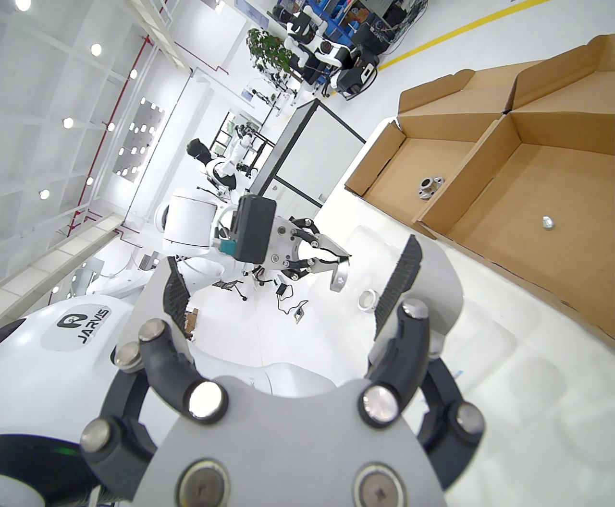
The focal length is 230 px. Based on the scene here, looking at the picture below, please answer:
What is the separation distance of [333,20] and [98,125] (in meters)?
4.41

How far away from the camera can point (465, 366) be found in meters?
0.29

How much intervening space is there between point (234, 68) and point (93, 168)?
342.5cm

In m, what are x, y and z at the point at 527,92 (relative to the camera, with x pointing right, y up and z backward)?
(0.359, 0.238, -0.307)

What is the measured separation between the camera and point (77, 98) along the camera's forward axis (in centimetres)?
339.0

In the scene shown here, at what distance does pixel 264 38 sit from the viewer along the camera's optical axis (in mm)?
2933

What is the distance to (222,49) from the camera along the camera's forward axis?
13.264 feet

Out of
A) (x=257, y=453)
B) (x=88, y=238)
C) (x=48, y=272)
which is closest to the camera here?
(x=257, y=453)

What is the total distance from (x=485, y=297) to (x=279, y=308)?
2140 millimetres

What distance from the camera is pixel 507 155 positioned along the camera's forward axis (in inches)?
14.00

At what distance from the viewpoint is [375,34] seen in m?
2.88

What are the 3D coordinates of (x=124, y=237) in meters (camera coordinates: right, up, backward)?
(-3.954, 0.237, -5.332)

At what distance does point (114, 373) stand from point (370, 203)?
0.61m

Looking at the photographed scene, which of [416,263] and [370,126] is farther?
[370,126]

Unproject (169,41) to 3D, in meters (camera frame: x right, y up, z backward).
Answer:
(-2.077, 3.491, -3.656)

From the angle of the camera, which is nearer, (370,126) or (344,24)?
(370,126)

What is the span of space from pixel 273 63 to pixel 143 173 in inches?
136.21

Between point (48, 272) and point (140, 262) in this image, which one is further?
point (140, 262)

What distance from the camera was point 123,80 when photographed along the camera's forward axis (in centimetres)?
403.0

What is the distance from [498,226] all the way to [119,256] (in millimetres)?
6492

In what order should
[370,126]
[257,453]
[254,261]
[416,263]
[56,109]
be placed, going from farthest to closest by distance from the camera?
[56,109] → [370,126] → [254,261] → [416,263] → [257,453]

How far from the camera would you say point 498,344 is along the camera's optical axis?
274mm

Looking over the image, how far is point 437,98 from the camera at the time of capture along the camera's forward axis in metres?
0.59
